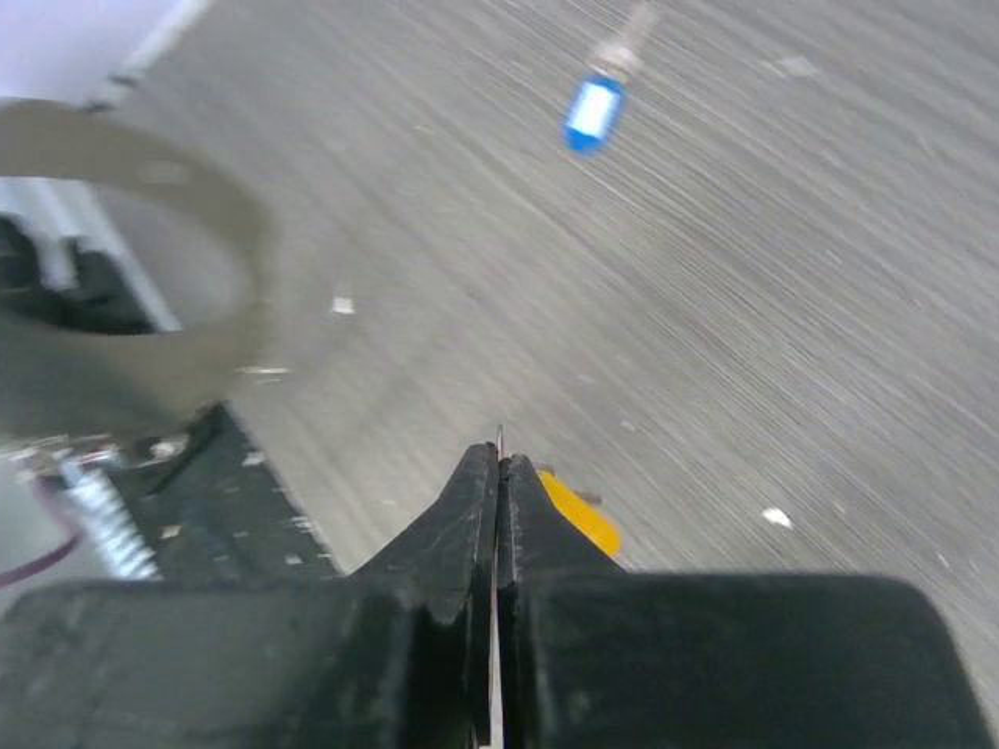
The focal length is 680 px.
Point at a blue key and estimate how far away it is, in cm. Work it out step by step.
Pixel: (595, 108)
Edges: (577, 152), (608, 77)
Apparent size = √((608 − 577)² + (152 − 77)²) = 81 px
True size ≈ 4.9 cm
Distance = focal length × true size / apparent size = 680 × 4.9 / 81 = 41.1 cm
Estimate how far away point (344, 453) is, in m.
0.400
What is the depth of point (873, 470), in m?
0.304
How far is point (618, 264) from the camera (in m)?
0.370
